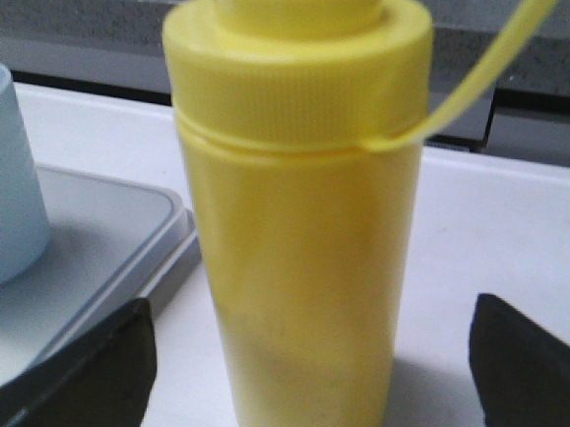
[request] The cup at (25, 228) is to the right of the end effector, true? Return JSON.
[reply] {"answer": false}
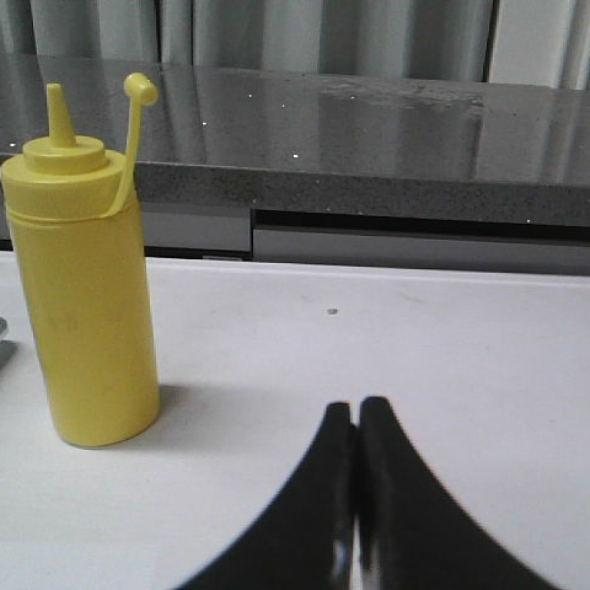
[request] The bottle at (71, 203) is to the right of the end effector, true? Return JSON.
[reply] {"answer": false}
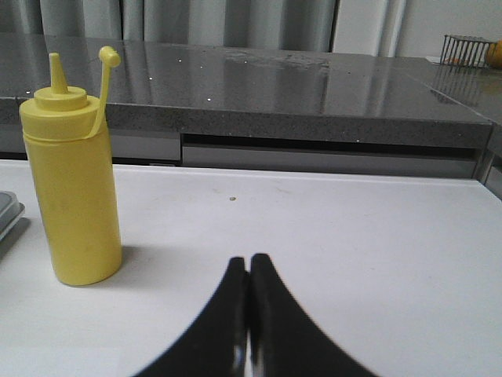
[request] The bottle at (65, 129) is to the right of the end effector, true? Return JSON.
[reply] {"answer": false}
